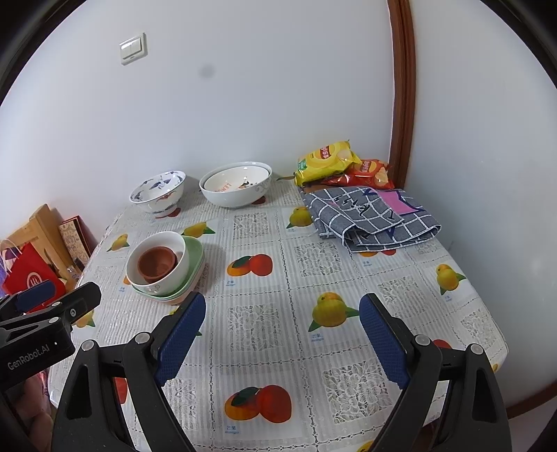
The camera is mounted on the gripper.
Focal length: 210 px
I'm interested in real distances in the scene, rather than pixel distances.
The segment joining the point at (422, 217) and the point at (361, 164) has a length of 24 centimeters.
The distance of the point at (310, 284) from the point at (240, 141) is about 47 centimeters.
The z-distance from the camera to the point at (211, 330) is 29 centimeters.
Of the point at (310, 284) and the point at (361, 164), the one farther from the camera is the point at (361, 164).
